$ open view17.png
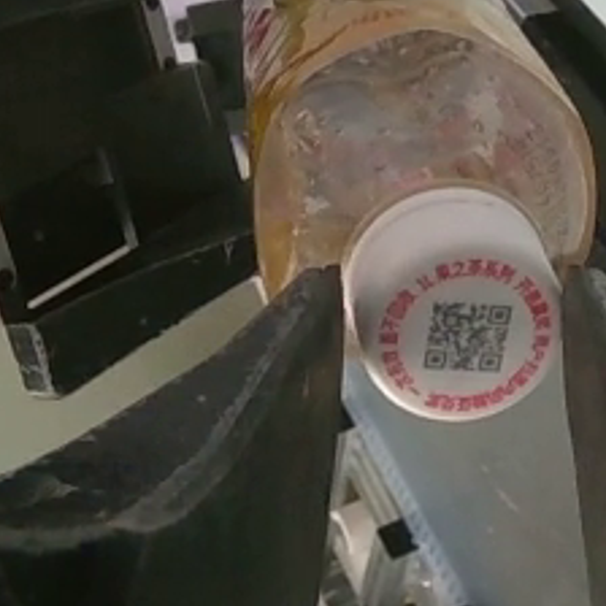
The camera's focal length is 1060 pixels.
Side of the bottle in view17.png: right.
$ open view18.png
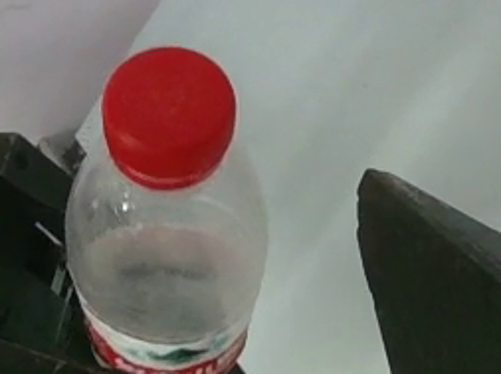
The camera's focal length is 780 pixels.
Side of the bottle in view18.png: left.
